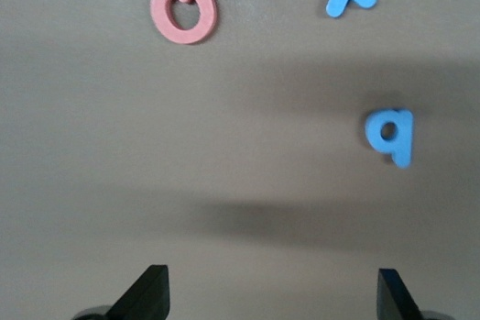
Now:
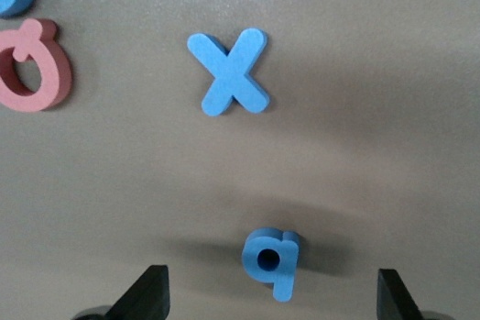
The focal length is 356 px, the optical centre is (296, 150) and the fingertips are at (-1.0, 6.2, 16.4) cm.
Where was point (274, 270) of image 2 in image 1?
[394, 140]
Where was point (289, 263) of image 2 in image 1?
[406, 133]
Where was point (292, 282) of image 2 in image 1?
[410, 150]
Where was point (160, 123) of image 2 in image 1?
[291, 33]
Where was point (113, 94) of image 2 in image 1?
[251, 18]
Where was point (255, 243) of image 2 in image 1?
[377, 118]
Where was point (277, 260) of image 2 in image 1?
[396, 131]
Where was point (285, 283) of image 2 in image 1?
[404, 151]
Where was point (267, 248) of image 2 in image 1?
[387, 120]
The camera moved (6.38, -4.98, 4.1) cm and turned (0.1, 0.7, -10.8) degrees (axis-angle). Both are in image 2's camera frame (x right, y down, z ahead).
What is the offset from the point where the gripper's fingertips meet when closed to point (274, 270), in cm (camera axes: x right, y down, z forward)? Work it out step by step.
Match in image 1: (394, 140)
Lens distortion: small
Without the rotation = (394, 140) rotated by (-0.1, -0.7, 10.8) degrees = (389, 159)
Shift in x = 389 - 274 = 115 px
Pixels from centre = 389 - 296 = 93 px
Depth = (focal length * move right - pixels from centre * move ahead) / shift = (356 * 6.38 - 93 * 4.1) / 115 = (2271.28 - 381.3) / 115 = 1889.98 / 115 = 16.4 cm
Right of the camera = (x - centre x) * depth / focal length = (274 - 296) * 16.4 / 356 = -1.0 cm
Down from the camera = (y - centre y) * depth / focal length = (270 - 150) * 16.4 / 356 = 5.5 cm
Offset = (right, down, depth) - fingertips = (-1.0, 5.5, 16.4) - (-1.0, 6.2, 16.4) = (0.0, -0.7, 0.0) cm
If I closed now, would that point be between the fingertips? yes
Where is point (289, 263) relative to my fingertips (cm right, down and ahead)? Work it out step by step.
Match in image 1: (406, 133)
Lens distortion: small
Without the rotation = (406, 133) rotated by (-0.1, -0.7, 10.8) degrees = (402, 154)
Shift in x = 402 - 289 = 113 px
Pixels from centre = 402 - 296 = 106 px
Depth = (focal length * move right - pixels from centre * move ahead) / shift = (356 * 6.38 - 106 * 4.1) / 113 = (2271.28 - 434.6) / 113 = 1836.68 / 113 = 16.3 cm
Right of the camera = (x - centre x) * depth / focal length = (289 - 296) * 16.3 / 356 = -0.3 cm
Down from the camera = (y - centre y) * depth / focal length = (263 - 150) * 16.3 / 356 = 5.2 cm
Offset = (right, down, depth) - fingertips = (-0.3, 5.2, 16.3) - (-1.0, 6.2, 16.4) = (0.7, -1.0, -0.1) cm
If I closed now, would that point be between the fingertips? maybe
